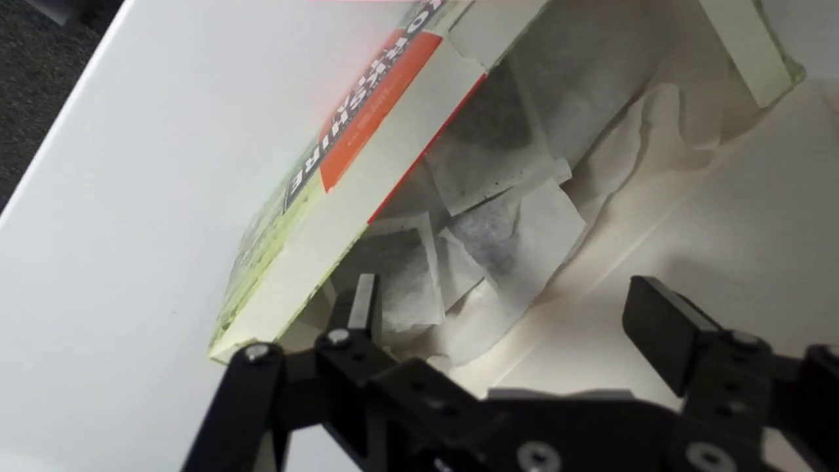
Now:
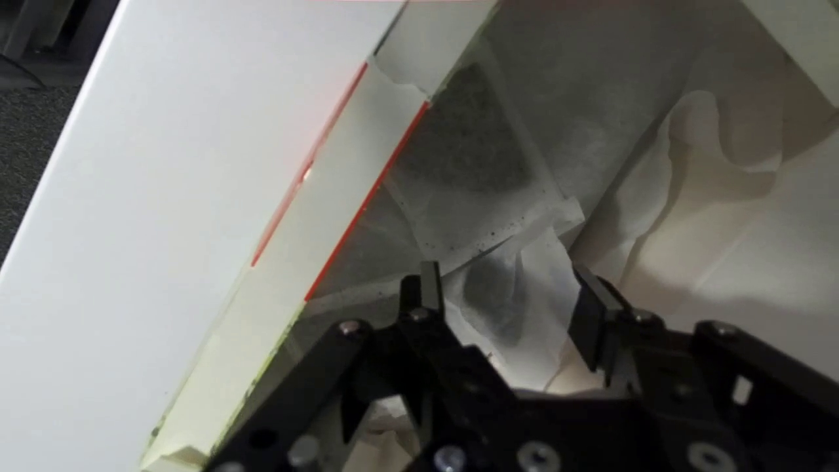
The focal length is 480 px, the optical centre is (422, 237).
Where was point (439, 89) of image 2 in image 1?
[494, 65]
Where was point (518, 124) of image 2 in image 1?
[524, 94]
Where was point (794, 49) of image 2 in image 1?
[741, 62]
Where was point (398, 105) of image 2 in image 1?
[462, 74]
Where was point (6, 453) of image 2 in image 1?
[9, 363]
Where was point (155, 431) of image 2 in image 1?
[225, 325]
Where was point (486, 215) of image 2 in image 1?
[491, 168]
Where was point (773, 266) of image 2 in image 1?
[705, 220]
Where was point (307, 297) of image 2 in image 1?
[369, 221]
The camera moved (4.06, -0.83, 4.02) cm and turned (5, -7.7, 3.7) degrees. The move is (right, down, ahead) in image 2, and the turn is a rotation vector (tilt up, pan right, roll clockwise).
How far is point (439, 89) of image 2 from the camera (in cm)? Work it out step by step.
Match in image 1: (494, 65)
Lens distortion: small
With the camera's turn undone = (494, 65) rotated by (-5, 7.7, -3.7) degrees = (549, 101)
Parallax in x = 549 − 439 = 110 px
Pixels from centre = 549 − 422 = 127 px
Depth = (focal length × move right − pixels from centre × move ahead) / parallax = (480 × 4.06 − 127 × 4.02) / 110 = (1948.8 − 510.54) / 110 = 1438.26 / 110 = 13.1 cm
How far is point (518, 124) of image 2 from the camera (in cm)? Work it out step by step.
Match in image 1: (524, 94)
Lens distortion: small
With the camera's turn undone = (524, 94) rotated by (-5, 7.7, -3.7) degrees = (582, 126)
Parallax in x = 582 − 518 = 64 px
Pixels from centre = 582 − 422 = 160 px
Depth = (focal length × move right − pixels from centre × move ahead) / parallax = (480 × 4.06 − 160 × 4.02) / 64 = (1948.8 − 643.2) / 64 = 1305.6 / 64 = 20.4 cm
